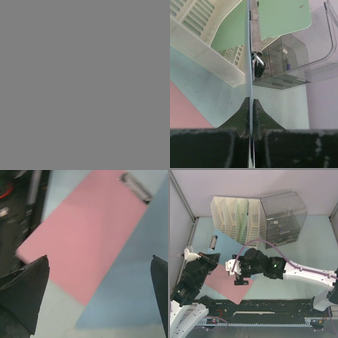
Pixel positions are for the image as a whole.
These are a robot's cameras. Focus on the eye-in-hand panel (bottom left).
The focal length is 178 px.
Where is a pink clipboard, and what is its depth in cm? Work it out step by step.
Pixel: (90, 231)
Edges: (50, 278), (121, 183)
Span in the image = sqrt((121 - 50)^2 + (278 - 183)^2) = 119 px
True span ≈ 27.4 cm
Depth = focal length * true span / span in the image = 178 * 27.4 / 119 = 41.0 cm
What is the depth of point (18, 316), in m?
0.09
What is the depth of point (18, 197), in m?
0.36
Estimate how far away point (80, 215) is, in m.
0.39
